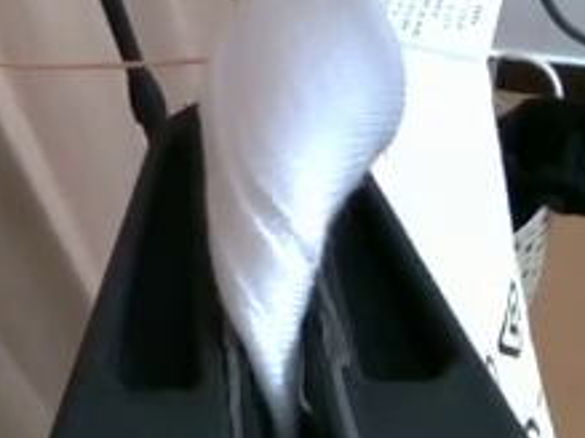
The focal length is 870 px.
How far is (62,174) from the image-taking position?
1.072 meters

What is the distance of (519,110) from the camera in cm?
133.8

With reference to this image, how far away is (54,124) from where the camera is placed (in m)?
1.040

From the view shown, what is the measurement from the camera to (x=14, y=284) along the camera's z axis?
3.420 ft

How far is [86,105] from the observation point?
1089 mm

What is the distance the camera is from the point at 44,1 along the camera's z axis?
966mm
